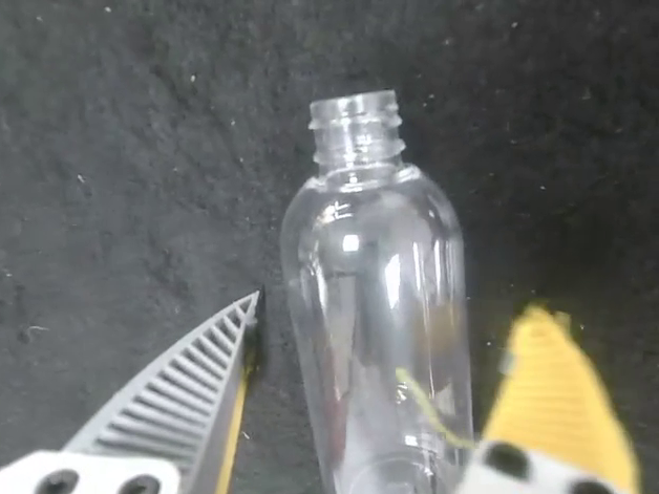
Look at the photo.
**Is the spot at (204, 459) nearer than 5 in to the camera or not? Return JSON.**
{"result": true}

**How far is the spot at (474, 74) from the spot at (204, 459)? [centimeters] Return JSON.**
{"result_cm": 10.2}

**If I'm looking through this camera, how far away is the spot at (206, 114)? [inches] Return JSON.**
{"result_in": 4.9}

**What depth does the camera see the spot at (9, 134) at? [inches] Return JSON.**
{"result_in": 5.3}

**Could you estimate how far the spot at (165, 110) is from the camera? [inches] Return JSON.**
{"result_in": 5.0}

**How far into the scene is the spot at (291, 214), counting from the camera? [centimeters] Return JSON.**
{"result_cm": 12.6}

